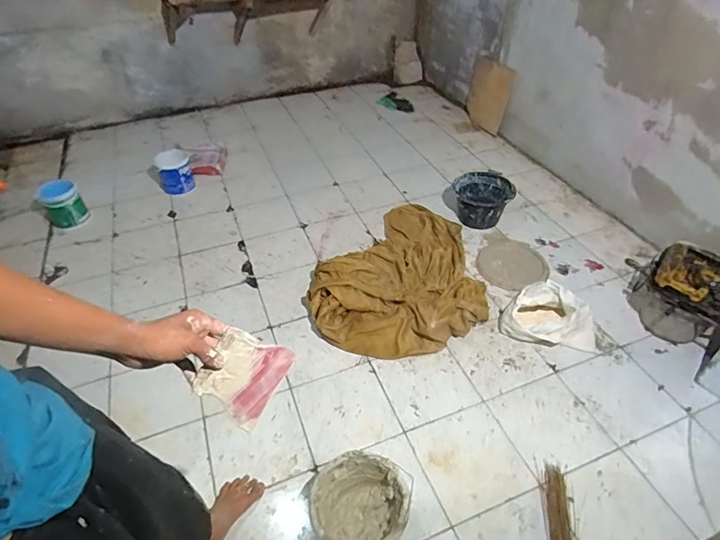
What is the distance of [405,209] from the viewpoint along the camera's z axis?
92.50 inches

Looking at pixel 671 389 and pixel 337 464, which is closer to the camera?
pixel 337 464

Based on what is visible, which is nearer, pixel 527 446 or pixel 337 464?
pixel 337 464

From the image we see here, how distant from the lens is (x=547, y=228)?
88.63 inches

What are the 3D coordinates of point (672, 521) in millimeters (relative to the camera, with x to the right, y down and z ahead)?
(861, 694, 1227)

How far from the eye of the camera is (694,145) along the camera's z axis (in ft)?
6.00

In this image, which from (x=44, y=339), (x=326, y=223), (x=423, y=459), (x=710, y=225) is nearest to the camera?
(x=44, y=339)

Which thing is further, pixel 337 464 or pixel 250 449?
pixel 250 449

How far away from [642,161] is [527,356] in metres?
1.10

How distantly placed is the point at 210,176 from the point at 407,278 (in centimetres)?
143.0

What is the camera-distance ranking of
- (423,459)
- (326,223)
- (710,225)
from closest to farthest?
(423,459)
(710,225)
(326,223)

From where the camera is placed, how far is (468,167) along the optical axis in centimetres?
272.0

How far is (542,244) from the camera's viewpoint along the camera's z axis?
2132mm

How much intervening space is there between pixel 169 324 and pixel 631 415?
4.920 feet

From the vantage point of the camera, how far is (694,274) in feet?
4.79

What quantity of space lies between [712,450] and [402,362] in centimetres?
99.2

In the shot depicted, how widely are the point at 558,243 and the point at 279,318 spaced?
132.9cm

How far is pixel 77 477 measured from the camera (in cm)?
44.5

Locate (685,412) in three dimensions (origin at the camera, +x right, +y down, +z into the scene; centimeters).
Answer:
(107.6, 47.1, 147.2)

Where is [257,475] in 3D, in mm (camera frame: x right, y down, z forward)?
(-308, 615, 1333)

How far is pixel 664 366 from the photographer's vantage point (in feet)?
5.29

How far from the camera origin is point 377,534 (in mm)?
1212

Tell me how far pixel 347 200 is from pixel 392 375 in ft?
3.73
